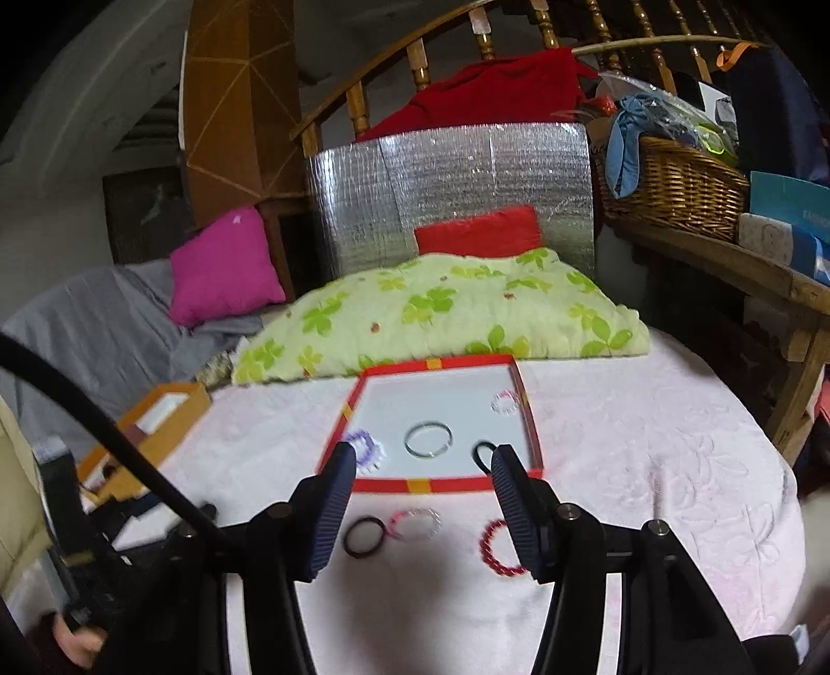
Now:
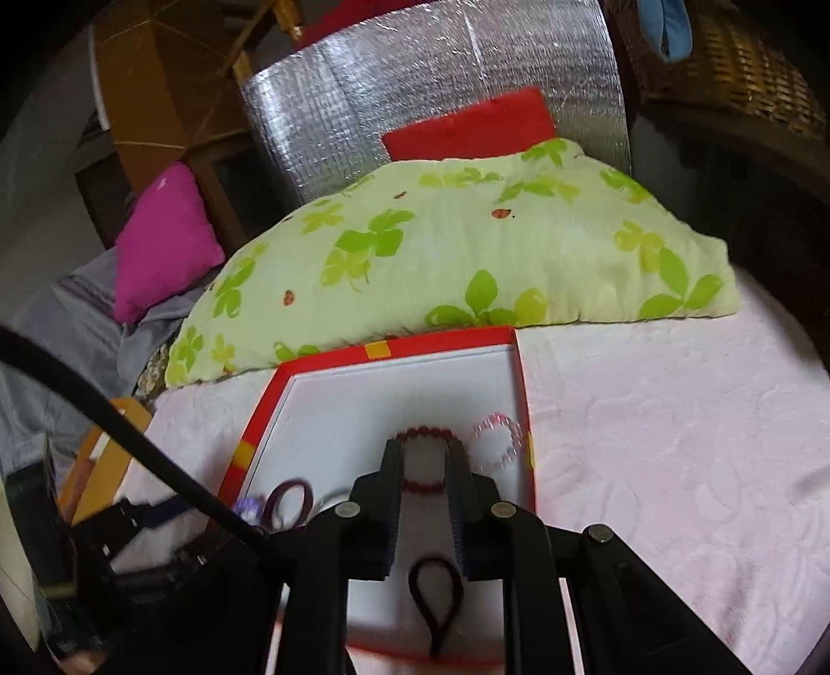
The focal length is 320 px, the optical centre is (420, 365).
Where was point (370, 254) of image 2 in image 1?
[431, 310]
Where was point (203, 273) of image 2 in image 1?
[263, 304]
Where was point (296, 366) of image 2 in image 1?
[378, 370]
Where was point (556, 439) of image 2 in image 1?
[536, 403]
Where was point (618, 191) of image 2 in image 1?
[576, 286]
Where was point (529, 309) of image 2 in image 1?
[520, 348]
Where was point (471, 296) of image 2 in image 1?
[491, 338]
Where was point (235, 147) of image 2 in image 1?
[293, 207]
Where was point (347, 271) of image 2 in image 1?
[418, 317]
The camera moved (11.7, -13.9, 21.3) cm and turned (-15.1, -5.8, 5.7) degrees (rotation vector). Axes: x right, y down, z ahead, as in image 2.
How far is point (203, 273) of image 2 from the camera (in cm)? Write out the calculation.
In image 1: (263, 304)
Lens distortion: too large to triangulate
Depth: about 62.9 cm
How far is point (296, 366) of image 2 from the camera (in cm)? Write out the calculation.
In image 1: (378, 370)
Lens distortion: small
Without the rotation = (378, 370) rotated by (15.1, 5.8, -5.7) degrees = (406, 287)
Disparity in x = 406 - 296 = 110 px
Pixels from centre = 406 - 420 = -14 px
Depth = (focal length * move right - pixels from centre * move ahead) / disparity = (320 * 11.7 - (-14) * 21.3) / 110 = (3744 - (-298.2)) / 110 = 4042.2 / 110 = 36.7 cm
